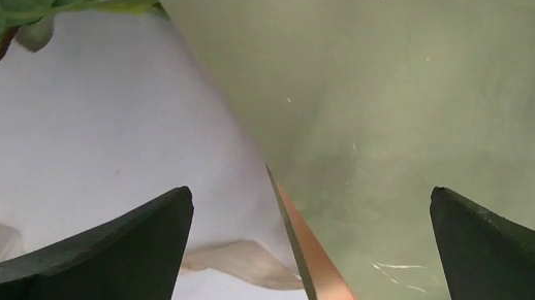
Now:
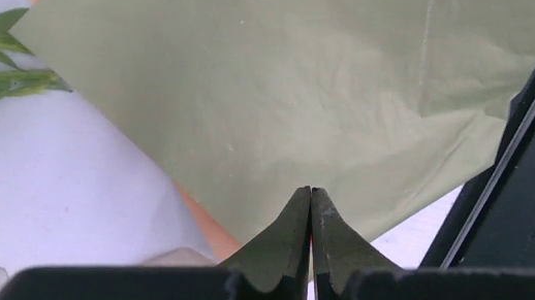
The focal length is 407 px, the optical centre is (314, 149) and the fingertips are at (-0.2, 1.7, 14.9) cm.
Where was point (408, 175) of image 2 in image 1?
out of view
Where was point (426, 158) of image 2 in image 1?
out of view
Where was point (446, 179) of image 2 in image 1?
out of view
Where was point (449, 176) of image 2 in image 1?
out of view
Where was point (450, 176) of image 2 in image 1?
out of view
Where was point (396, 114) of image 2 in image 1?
out of view
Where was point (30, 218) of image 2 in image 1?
[69, 173]
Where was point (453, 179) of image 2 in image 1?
out of view
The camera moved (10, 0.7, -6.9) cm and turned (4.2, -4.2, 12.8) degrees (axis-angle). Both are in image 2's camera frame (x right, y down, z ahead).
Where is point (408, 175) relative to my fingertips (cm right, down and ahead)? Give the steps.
In image 1: out of view, so can't triangulate
Depth: about 30.4 cm
Right of the camera = (x - centre x) * depth / focal length = (408 - 314) * 30.4 / 407 = 7.0 cm
Down from the camera = (y - centre y) * depth / focal length = (175 - 149) * 30.4 / 407 = 1.9 cm
Offset = (right, down, depth) - fingertips = (7.0, 1.9, 30.4) - (-0.2, 1.7, 14.9) = (7.2, 0.2, 15.5) cm
Between the fingers? no
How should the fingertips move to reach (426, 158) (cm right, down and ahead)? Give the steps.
In image 1: out of view, so can't triangulate
Depth: about 30.3 cm
Right of the camera = (x - centre x) * depth / focal length = (426 - 314) * 30.3 / 407 = 8.3 cm
Down from the camera = (y - centre y) * depth / focal length = (158 - 149) * 30.3 / 407 = 0.7 cm
Offset = (right, down, depth) - fingertips = (8.3, 0.7, 30.3) - (-0.2, 1.7, 14.9) = (8.5, -1.0, 15.4) cm
Between the fingers? no
